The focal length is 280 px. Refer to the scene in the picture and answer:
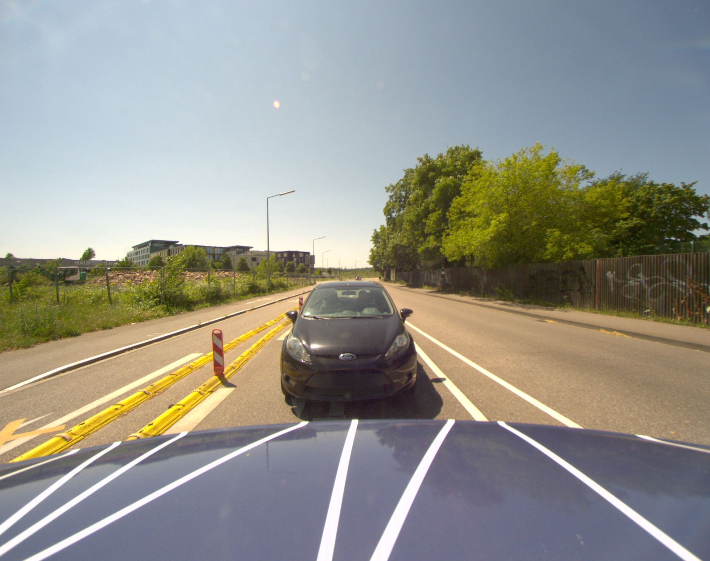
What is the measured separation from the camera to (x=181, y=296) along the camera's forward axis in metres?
13.2

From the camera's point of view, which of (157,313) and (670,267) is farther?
(157,313)

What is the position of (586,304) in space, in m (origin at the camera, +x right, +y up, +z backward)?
(9.29, -0.97, -11.41)

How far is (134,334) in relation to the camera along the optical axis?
8417 mm

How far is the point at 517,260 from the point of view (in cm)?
1598

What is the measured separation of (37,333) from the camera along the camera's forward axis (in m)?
7.03

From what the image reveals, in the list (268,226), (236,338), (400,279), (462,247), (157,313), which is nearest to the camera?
(236,338)

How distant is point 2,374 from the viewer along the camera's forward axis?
16.6ft

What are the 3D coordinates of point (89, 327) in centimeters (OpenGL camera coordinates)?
(-767, -134, -824)

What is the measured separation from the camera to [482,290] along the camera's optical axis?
19.3m

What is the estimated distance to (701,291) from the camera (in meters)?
7.84

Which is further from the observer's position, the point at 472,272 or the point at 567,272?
the point at 472,272

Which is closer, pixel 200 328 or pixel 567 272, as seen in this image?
pixel 200 328

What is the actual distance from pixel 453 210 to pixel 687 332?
43.8 ft

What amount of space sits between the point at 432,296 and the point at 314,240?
35309 mm

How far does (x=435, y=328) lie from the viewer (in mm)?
9221

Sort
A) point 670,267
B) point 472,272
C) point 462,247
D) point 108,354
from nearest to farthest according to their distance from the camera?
1. point 108,354
2. point 670,267
3. point 462,247
4. point 472,272

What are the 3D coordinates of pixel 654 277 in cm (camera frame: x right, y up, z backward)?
(945, 8, -897)

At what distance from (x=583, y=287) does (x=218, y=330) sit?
13975mm

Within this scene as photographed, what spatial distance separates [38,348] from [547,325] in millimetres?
14401

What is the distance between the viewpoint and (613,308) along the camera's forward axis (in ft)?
33.8

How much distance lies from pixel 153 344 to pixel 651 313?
14489 mm

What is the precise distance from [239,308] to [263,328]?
6262mm
